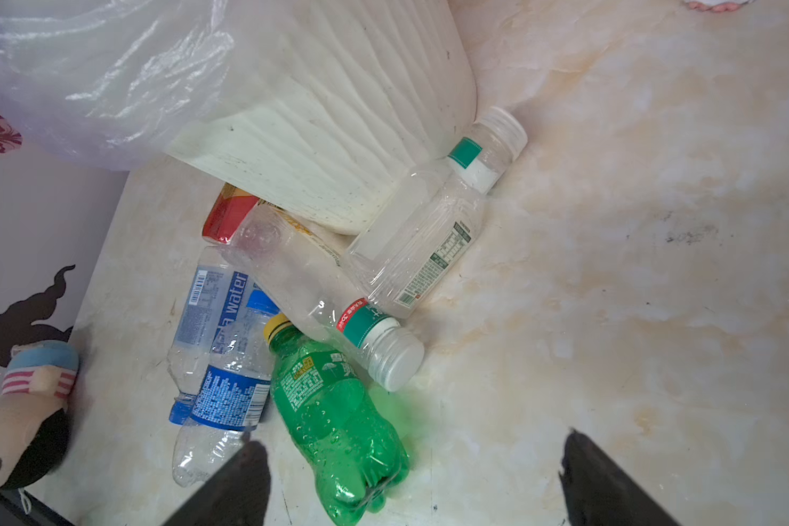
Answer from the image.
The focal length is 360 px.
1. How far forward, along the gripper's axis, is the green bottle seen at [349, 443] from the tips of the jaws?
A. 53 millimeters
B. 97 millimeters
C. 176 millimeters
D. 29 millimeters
B.
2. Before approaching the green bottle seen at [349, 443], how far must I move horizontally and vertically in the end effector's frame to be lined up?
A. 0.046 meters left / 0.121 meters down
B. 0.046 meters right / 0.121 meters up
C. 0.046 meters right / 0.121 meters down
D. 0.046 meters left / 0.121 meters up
A.
